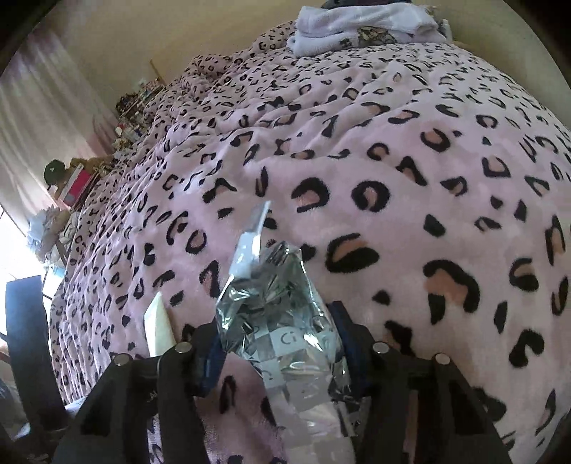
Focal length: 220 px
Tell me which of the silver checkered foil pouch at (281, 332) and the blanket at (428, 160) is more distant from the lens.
The blanket, by depth.
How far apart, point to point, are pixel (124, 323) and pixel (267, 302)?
24.5 cm or so.
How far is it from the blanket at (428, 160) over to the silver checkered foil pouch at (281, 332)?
approx 17.3 cm
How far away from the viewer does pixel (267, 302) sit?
Pixel (267, 302) sits about 8.8 cm away.
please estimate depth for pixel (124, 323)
It's about 21.5 cm away.
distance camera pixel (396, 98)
It's roughly 20.3 cm from the lens.
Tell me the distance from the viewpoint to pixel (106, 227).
It's about 42.7 cm away.
